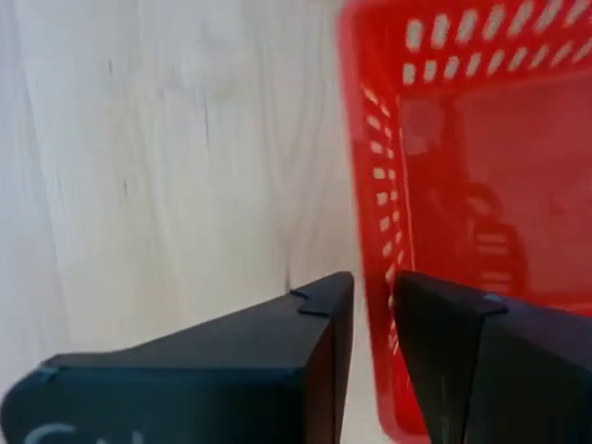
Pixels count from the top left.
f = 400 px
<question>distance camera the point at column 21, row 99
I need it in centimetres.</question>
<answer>16.8 cm</answer>
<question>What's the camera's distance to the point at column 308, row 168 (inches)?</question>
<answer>6.0 in</answer>
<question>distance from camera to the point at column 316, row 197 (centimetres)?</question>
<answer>15.3 cm</answer>
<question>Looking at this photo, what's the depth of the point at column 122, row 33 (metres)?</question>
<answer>0.162 m</answer>
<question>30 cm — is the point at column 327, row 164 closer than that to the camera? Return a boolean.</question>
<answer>true</answer>
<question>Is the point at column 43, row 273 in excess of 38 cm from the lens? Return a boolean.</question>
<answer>false</answer>
